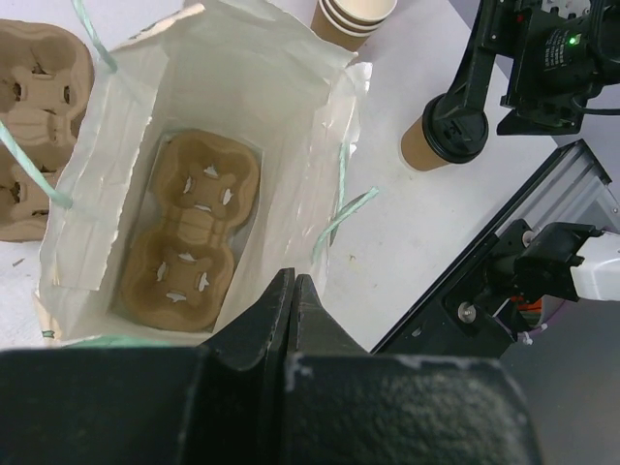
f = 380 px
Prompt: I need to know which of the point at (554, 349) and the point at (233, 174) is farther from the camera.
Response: The point at (554, 349).

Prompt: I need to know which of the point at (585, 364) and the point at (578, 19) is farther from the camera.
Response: The point at (585, 364).

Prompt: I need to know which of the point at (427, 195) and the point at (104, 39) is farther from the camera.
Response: The point at (427, 195).

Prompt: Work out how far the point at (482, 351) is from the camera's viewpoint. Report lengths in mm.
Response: About 541 mm.

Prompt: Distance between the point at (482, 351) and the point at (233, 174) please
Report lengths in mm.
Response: About 422 mm.

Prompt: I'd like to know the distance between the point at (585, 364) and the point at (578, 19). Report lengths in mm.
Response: About 530 mm.

